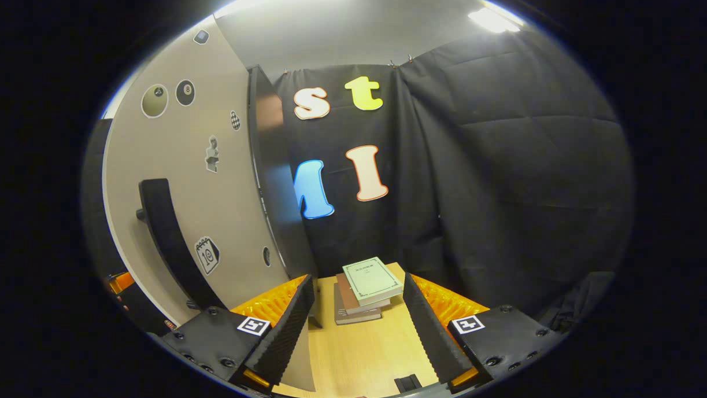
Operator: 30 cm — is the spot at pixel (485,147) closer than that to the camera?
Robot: nope
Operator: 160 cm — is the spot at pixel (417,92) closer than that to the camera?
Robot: yep
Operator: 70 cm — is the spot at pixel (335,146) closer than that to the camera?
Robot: nope
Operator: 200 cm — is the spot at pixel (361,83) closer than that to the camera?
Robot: yep
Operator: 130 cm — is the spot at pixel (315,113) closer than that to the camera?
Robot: yep
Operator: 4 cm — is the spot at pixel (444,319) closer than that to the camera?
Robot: nope
